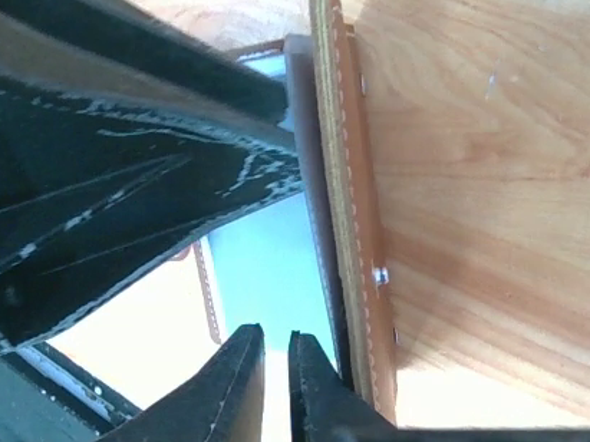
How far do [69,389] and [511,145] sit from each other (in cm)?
26.9

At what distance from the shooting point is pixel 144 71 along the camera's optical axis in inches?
5.42

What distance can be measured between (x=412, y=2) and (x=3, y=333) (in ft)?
0.408

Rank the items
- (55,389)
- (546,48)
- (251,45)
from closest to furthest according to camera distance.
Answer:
(546,48), (251,45), (55,389)

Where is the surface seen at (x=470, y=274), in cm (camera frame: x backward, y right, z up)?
(-16.9, 4.8, -1.5)

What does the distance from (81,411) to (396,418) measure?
0.198m

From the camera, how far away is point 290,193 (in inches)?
5.94

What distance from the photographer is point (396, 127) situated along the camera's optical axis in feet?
0.565

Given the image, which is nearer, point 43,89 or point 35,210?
point 43,89

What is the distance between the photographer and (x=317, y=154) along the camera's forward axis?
0.146m

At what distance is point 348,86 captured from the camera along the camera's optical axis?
0.156 meters

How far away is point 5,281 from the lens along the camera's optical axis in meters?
0.124

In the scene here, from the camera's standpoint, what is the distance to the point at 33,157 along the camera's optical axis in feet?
0.379

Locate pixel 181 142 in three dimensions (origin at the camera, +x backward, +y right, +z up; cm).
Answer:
(-12.8, -2.3, 1.6)

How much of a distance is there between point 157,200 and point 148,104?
0.029 meters

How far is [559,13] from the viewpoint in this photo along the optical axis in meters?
0.142

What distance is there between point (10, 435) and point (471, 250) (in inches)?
12.78

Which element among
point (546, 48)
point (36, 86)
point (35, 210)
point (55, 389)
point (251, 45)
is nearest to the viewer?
point (36, 86)

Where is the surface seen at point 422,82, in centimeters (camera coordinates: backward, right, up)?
(-16.5, 3.4, 3.6)

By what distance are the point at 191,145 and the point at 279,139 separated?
2.0 centimetres

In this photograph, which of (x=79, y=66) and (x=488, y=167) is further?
(x=488, y=167)

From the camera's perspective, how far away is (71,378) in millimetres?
320

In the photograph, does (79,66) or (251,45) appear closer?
(79,66)
